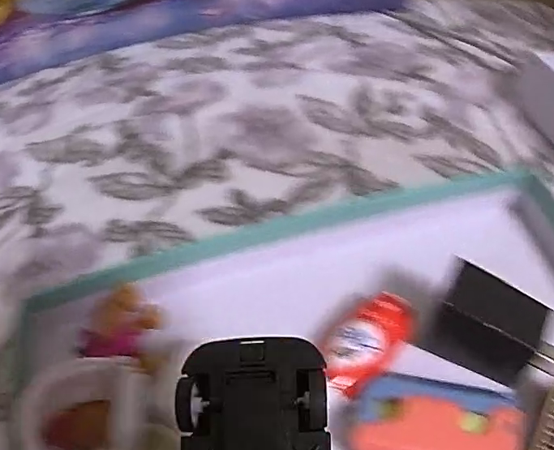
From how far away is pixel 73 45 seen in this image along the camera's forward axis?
0.449 meters

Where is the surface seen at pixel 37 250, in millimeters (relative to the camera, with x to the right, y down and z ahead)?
(-154, 11, 298)

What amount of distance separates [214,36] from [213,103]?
115mm

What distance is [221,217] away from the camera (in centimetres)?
29.6

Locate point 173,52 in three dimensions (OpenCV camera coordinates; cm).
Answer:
(-9.1, -16.2, 43.5)

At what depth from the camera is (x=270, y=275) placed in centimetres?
26.1

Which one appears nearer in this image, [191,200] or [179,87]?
[191,200]

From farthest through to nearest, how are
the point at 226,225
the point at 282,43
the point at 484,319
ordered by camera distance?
the point at 282,43
the point at 226,225
the point at 484,319

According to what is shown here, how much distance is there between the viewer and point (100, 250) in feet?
0.952

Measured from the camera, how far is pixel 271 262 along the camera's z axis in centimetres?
26.4

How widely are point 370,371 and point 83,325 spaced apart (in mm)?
153

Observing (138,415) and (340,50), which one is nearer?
(138,415)

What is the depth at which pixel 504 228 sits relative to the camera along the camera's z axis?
0.270 meters

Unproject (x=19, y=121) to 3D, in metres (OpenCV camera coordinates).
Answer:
(-0.225, -0.104, 0.401)

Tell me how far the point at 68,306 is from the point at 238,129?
0.171 metres

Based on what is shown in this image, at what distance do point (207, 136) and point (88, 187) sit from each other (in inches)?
3.52

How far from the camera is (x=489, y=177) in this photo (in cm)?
26.1

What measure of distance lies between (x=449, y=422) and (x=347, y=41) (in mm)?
335

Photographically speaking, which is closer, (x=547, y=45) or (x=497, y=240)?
(x=497, y=240)

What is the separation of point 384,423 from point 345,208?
4.37 inches

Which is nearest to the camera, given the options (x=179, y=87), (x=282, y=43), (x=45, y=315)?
(x=45, y=315)

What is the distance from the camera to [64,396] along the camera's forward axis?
0.617 feet

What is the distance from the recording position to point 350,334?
0.700ft
